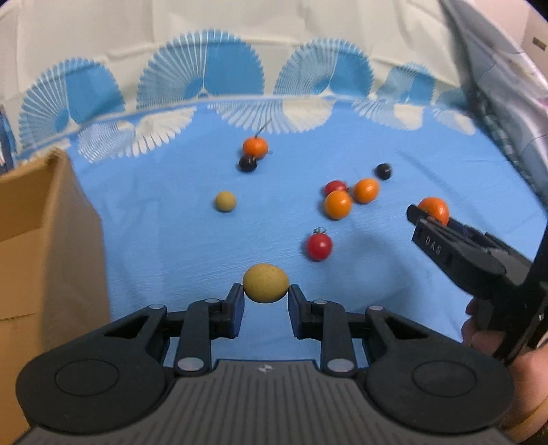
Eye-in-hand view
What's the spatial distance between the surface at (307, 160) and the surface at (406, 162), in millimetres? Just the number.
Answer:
208
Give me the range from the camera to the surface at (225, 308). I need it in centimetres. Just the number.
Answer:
10
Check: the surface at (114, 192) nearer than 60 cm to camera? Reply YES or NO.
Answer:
YES
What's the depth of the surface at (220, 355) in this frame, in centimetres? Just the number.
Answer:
23
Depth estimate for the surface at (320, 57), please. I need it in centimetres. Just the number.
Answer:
48
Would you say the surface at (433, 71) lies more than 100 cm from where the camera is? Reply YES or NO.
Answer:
NO
